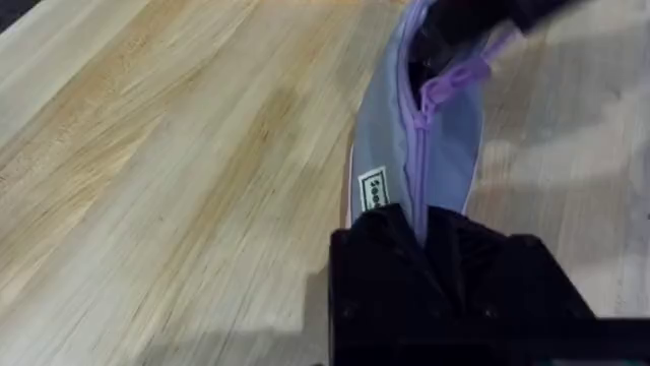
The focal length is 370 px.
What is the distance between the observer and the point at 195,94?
1.039 feet

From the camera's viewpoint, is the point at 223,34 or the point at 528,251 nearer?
the point at 528,251

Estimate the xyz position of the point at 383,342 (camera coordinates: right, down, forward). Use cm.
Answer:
(1.9, 4.7, 11.3)

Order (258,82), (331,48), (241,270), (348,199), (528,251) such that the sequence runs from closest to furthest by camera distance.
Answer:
(528,251)
(241,270)
(348,199)
(258,82)
(331,48)

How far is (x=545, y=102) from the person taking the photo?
33.6 cm

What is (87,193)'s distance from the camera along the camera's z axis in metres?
0.273

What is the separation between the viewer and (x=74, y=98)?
0.307m

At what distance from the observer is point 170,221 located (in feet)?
0.877

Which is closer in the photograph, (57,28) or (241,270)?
(241,270)

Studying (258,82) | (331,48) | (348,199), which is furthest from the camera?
(331,48)

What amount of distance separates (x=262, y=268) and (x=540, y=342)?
184mm

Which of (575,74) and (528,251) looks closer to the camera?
(528,251)

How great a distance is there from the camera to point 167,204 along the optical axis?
272 mm

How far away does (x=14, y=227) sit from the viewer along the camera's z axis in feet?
0.848

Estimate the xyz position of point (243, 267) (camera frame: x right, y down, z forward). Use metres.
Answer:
(-0.055, 0.056, 0.256)

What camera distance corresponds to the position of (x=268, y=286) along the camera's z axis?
25.2 cm

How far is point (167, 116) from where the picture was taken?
1.002ft

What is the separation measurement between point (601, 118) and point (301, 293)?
0.308m

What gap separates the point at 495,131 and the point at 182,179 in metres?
0.262

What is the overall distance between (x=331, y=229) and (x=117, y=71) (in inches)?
9.15

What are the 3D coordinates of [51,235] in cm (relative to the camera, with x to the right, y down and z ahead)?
(-18.9, 3.4, 25.8)

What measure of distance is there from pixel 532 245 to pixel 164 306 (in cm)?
21.7

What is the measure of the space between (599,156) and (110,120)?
409 mm
